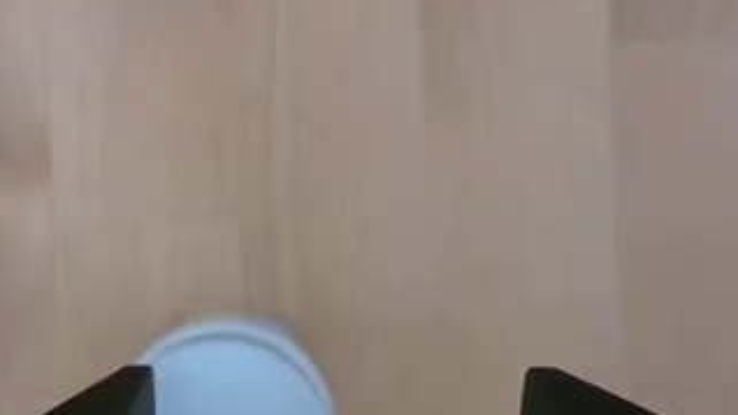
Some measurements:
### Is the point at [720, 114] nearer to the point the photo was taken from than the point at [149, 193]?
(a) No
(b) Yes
(a)

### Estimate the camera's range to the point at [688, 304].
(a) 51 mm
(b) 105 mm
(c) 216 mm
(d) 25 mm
(c)

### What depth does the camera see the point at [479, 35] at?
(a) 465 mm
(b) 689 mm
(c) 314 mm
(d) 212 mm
(d)

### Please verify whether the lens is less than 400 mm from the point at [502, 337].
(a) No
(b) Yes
(b)

